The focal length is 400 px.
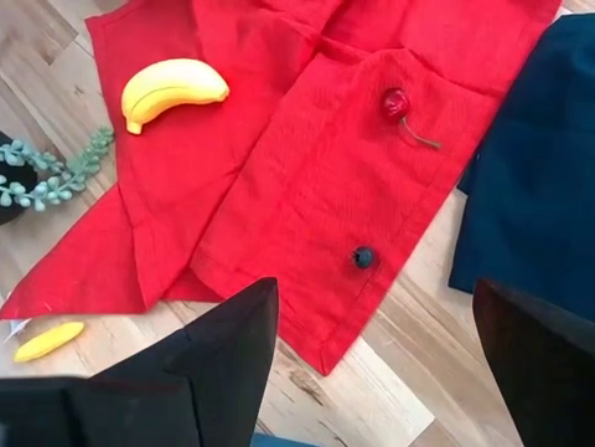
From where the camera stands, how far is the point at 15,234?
0.390 m

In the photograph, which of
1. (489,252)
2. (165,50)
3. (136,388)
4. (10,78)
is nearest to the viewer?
(136,388)

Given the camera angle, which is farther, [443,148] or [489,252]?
[443,148]

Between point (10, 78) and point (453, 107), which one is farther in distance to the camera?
point (10, 78)

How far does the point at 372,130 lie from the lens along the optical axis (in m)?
0.290

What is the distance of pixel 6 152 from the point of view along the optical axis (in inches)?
13.16

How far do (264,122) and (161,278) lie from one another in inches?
5.62

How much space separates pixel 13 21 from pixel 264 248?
0.379m

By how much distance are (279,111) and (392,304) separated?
0.159 m

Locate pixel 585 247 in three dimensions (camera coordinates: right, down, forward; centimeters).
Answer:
(17.9, 1.5, 22.9)

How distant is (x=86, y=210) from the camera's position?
0.368 meters

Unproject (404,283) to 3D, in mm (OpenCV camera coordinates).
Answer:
(73, 41, 267)

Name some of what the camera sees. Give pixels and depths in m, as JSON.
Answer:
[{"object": "cherry", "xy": [396, 102], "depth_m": 0.276}, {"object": "blueberry", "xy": [365, 258], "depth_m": 0.267}]

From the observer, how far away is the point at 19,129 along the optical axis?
414 millimetres

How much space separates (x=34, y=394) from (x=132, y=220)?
32.2cm

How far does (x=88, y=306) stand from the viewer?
1.128 ft

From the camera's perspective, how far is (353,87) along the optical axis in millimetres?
292

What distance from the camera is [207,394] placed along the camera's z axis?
66 mm
